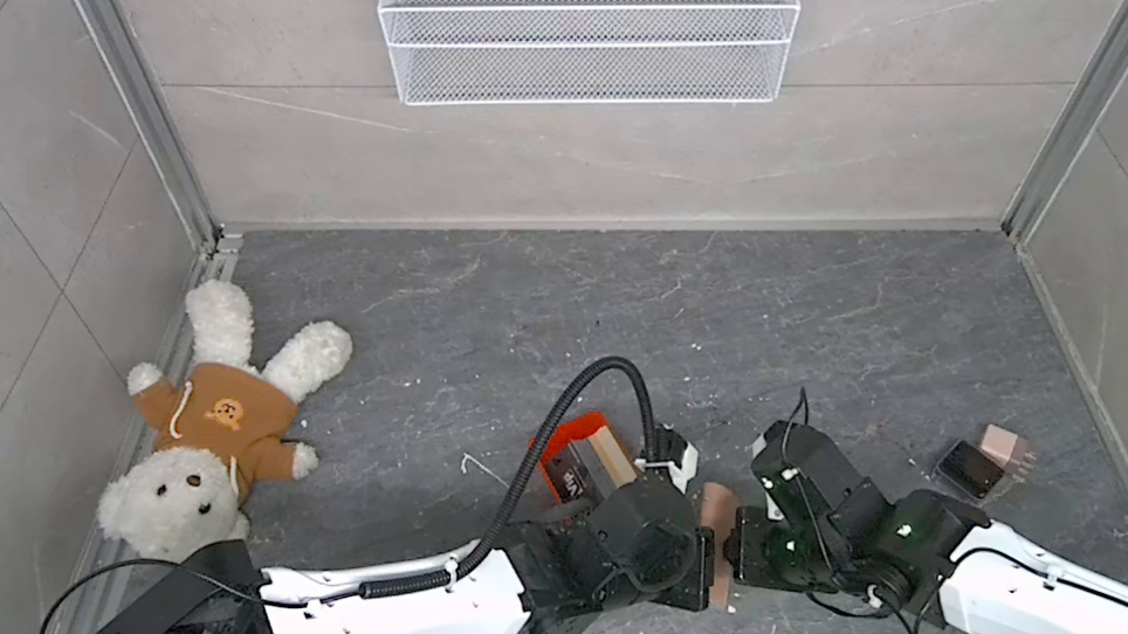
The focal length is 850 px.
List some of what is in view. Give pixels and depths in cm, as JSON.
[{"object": "white wire mesh basket", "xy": [710, 52], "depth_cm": 100.5}, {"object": "small black pink box", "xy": [974, 469], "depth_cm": 96.0}]
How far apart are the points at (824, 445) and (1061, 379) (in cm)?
60.9
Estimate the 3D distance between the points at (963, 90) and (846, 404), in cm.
43.7
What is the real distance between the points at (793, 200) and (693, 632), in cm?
63.7
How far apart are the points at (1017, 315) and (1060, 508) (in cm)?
28.4
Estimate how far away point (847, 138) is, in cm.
115.5
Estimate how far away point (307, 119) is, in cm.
111.8
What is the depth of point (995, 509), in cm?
96.2
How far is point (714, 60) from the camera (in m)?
1.003
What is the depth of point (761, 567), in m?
0.736
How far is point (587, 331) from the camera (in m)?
1.116
